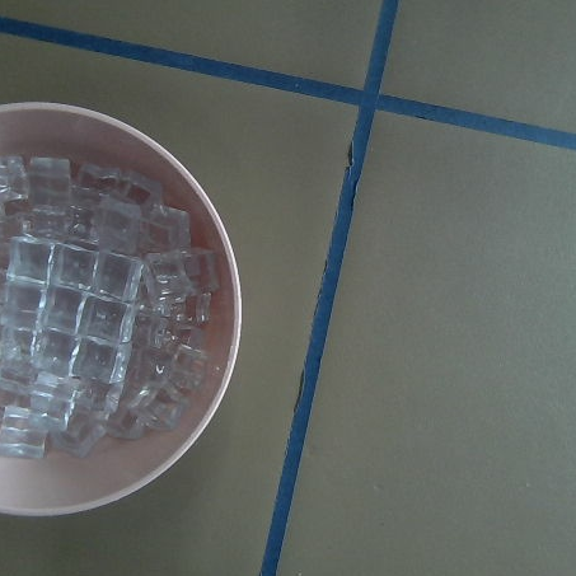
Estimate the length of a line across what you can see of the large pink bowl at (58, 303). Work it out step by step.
Real span: about 20.0 cm
Opposite edges: (58, 104), (58, 513)
Span in pixels = 513 - 104 = 409 px
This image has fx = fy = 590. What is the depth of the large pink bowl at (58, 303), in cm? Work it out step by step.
Distance = focal length * real span / span in pixels = 590 * 20.0 / 409 = 28.9 cm
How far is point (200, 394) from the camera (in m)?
0.320
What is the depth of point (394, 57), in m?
0.377
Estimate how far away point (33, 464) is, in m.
0.329
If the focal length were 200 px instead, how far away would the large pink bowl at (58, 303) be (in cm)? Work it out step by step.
Distance = focal length * real span / span in pixels = 200 * 20.0 / 409 = 9.8 cm
